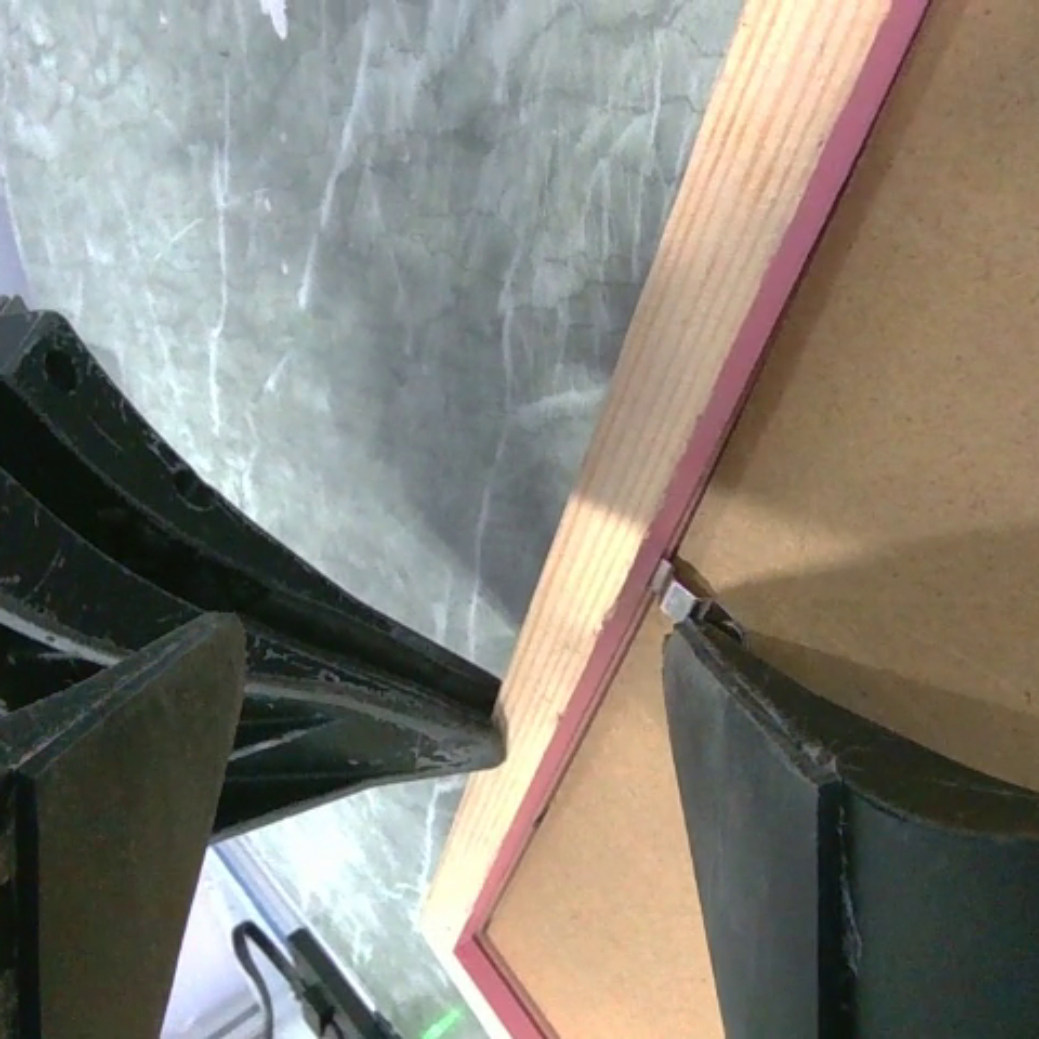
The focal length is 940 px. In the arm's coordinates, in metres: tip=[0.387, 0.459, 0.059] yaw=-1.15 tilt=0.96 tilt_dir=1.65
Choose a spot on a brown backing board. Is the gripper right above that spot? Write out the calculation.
Brown backing board: pixel (1037, 535)
Spot straight below the gripper: (560, 582)
Gap right in the image ≈ 0.064 m
Gap up in the image ≈ 0.040 m
Image right, in the arm's axes = (cos(yaw), sin(yaw)) = (cos(-1.15), sin(-1.15)) = (0.408, -0.913)
Image up, in the arm's axes = (-sin(yaw), cos(yaw)) = (0.913, 0.408)
Move = gap right × image right + gap up × image up = 0.064 × (0.408, -0.913) + 0.040 × (0.913, 0.408) = (0.063, -0.042) m
New position = tip + move = (0.387, 0.459) + (0.063, -0.042) = (0.450, 0.417) m
Distance to move = √(0.063² + (-0.042)²) = 0.076 m
Lined up (within 0.02 m)? 0.076 ≥ 0.02, so no
